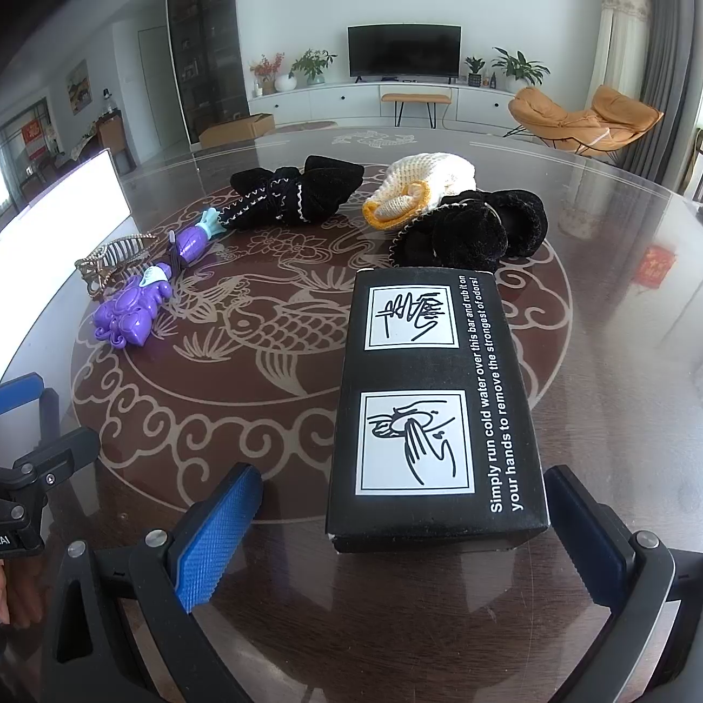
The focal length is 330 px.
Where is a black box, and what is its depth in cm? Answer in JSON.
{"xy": [436, 459], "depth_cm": 8.7}
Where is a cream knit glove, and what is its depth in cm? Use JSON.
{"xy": [412, 188], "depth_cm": 16.8}
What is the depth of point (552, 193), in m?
0.274
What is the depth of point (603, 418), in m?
0.130
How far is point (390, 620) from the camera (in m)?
0.086
